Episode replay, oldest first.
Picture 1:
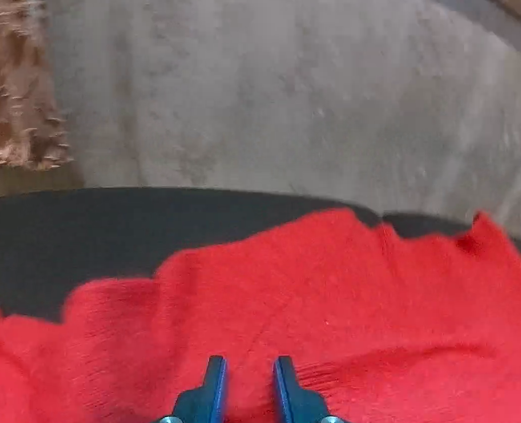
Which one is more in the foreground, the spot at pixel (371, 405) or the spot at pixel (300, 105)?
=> The spot at pixel (371, 405), I think.
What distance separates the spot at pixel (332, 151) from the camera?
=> 48 cm from the camera.
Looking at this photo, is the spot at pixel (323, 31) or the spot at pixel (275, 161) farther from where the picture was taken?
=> The farther one is the spot at pixel (275, 161).
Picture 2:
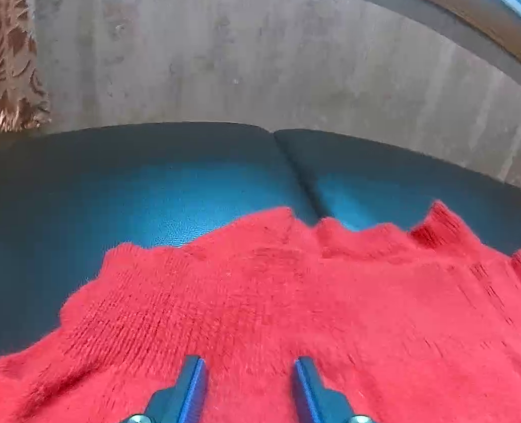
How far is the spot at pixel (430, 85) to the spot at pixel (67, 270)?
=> About 71 cm.
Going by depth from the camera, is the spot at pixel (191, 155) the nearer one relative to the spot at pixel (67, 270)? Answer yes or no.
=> no
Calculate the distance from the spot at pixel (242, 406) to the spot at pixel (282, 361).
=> Around 3 cm.
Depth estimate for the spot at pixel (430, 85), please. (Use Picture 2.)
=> Approximately 56 cm.
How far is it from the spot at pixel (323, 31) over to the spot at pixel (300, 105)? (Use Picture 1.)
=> 12 cm or so.
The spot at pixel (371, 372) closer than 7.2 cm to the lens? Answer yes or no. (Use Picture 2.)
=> no
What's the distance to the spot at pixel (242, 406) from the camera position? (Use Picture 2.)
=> Approximately 10 cm.
